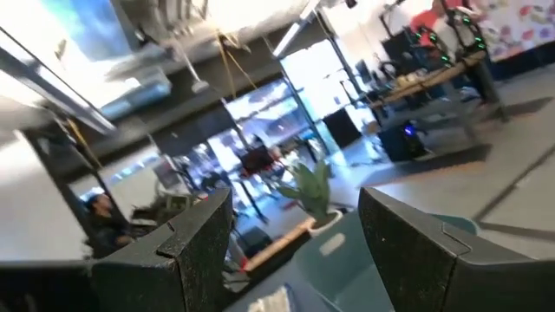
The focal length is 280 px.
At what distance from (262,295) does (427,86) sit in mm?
2796

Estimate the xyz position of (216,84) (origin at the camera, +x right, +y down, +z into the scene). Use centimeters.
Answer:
(-91.5, -108.1, 439.6)

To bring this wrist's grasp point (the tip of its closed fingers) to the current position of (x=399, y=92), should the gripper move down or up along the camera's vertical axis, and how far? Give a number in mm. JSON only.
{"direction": "up", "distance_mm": 686}

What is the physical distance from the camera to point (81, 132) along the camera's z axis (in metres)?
3.90

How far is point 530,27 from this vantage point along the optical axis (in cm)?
338.6

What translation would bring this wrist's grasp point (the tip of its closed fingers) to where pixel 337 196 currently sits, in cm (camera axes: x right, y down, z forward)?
(73.1, 48.4, 324.4)

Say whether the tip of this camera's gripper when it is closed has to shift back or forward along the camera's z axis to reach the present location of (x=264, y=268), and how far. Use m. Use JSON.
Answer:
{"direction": "forward", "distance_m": 0.663}

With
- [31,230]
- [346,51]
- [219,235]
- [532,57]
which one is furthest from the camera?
[346,51]

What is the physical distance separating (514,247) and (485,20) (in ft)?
11.24

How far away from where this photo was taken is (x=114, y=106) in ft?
13.17

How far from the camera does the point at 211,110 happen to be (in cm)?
436.5

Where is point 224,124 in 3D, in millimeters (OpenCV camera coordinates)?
(-793, -460, 4405)

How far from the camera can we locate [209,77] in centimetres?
438.8

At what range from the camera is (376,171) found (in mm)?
3451

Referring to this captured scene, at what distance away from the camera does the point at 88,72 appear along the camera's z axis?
325.9 cm

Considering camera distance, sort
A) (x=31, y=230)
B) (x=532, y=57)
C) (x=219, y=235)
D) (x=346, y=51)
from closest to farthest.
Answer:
(x=219, y=235) < (x=31, y=230) < (x=532, y=57) < (x=346, y=51)

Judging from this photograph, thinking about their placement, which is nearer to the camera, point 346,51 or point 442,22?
point 442,22

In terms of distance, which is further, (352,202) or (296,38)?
(296,38)

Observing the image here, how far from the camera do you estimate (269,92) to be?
14.970ft

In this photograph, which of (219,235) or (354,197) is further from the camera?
(354,197)

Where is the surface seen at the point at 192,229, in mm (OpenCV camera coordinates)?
(-21, 19, 71)

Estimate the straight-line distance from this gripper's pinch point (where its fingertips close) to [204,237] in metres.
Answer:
0.05

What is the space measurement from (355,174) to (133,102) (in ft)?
10.88

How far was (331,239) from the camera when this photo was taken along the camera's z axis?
1.786 feet

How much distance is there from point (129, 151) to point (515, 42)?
5.31 meters

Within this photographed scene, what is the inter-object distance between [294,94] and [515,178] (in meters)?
3.21

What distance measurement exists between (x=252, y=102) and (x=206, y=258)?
451.5 centimetres
